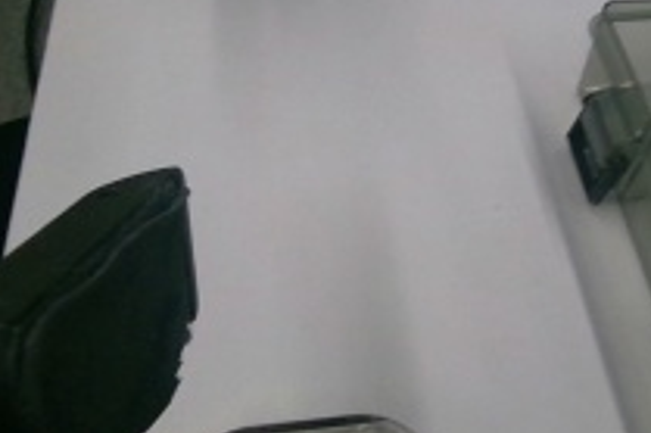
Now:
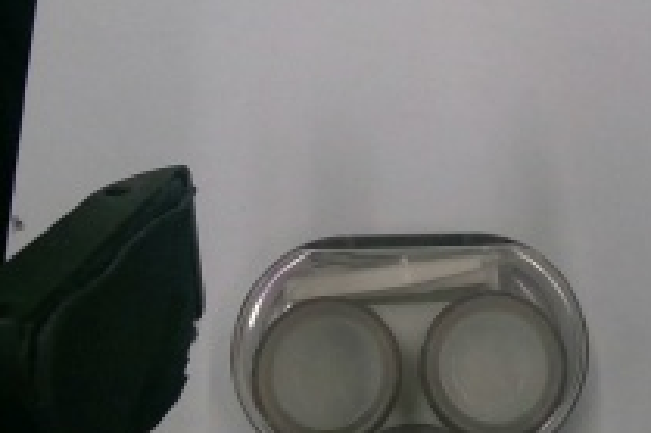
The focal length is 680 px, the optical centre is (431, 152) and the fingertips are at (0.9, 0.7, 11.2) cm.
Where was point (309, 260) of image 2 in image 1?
out of view
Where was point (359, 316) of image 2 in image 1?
out of view
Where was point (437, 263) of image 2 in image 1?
out of view
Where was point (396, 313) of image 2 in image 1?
out of view
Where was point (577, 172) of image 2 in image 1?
[438, 359]
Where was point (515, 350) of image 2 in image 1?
out of view
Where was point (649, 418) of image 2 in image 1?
out of view
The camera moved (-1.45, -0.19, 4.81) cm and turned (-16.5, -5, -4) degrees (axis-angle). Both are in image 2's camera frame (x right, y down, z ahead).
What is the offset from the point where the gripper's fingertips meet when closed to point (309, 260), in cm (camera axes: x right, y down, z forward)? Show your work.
Same point in image 1: out of view, so can't triangulate
Estimated depth ≈ 13.1 cm
Right of the camera = (x - centre x) · depth / focal length = (309 - 431) · 13.1 / 680 = -2.4 cm
Down from the camera = (y - centre y) · depth / focal length = (260 - 152) · 13.1 / 680 = 2.1 cm
Offset = (right, down, depth) - fingertips = (-2.4, 2.1, 13.1) - (0.9, 0.7, 11.2) = (-3.3, 1.4, 1.9) cm
Between the fingers? no
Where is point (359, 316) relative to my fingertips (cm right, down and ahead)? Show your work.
Same point in image 1: out of view, so can't triangulate
Estimated depth ≈ 12.4 cm
Right of the camera = (x - centre x) · depth / focal length = (359 - 431) · 12.4 / 680 = -1.3 cm
Down from the camera = (y - centre y) · depth / focal length = (316 - 152) · 12.4 / 680 = 3.0 cm
Offset = (right, down, depth) - fingertips = (-1.3, 3.0, 12.4) - (0.9, 0.7, 11.2) = (-2.2, 2.3, 1.2) cm
Between the fingers? no
